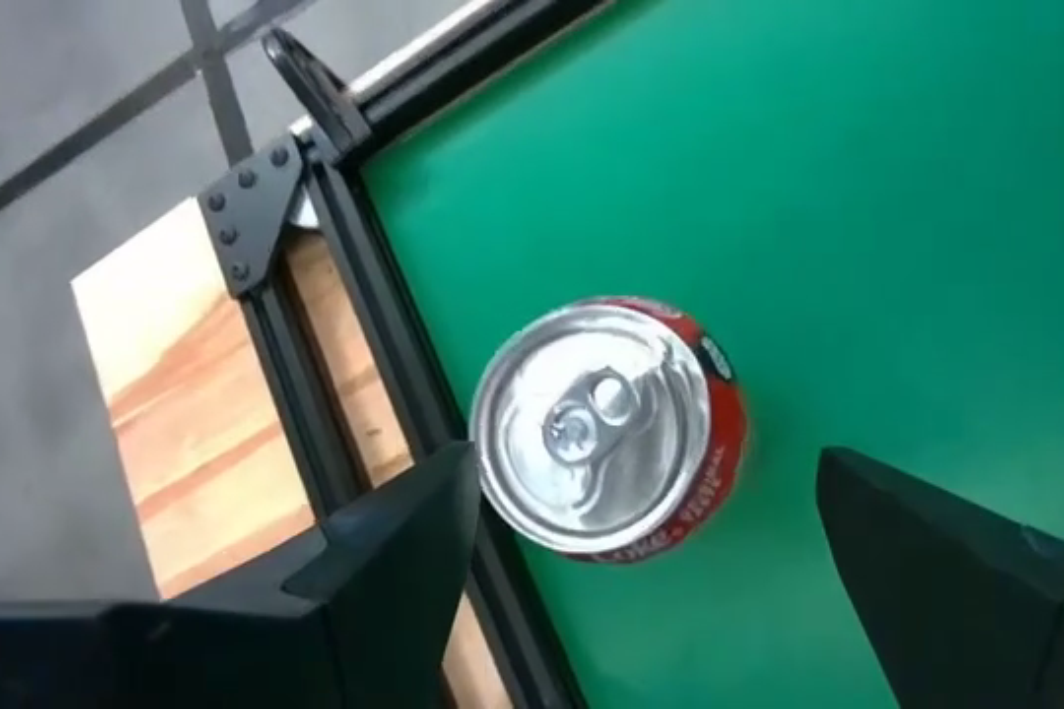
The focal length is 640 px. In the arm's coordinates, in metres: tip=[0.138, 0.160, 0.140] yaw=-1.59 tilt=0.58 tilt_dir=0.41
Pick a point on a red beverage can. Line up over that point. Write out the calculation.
Red beverage can: at (605, 428)
Going straight down, the gripper lands at: (668, 471)
Error right in the picture ≈ -0.013 m
Error up in the picture ≈ 0.009 m
Picture right, in the arm's axes = (cos(yaw), sin(yaw)) = (cos(-1.59), sin(-1.59)) = (-0.019, -1.000)
Picture up, in the arm's axes = (-sin(yaw), cos(yaw)) = (1.000, -0.019)
Move = error right * picture right + error up * picture up = -0.013 * (-0.019, -1.000) + 0.009 * (1.000, -0.019) = (0.009, 0.013) m
New position = tip + move = (0.138, 0.160) + (0.009, 0.013) = (0.147, 0.173) m
Distance to move = sqrt(0.009^2 + 0.013^2) = 0.016 m
Lined up before the move (within 0.02 m)? 0.016 < 0.02, so yes
